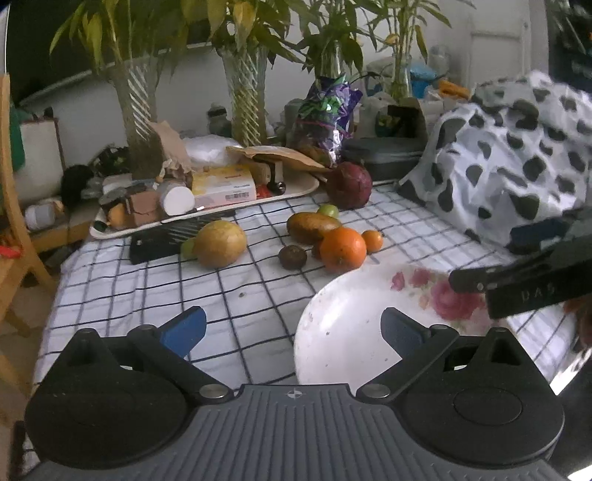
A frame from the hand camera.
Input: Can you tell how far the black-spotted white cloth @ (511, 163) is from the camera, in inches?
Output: 16.4 in.
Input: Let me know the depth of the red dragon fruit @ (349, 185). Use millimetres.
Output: 413 mm.
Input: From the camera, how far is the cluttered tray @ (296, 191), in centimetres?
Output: 50.1 cm.
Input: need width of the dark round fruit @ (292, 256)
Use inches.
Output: 1.4 in.
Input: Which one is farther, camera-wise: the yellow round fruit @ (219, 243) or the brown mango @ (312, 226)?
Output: The brown mango.
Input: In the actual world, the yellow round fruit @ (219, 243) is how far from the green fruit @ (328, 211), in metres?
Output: 0.172 m.
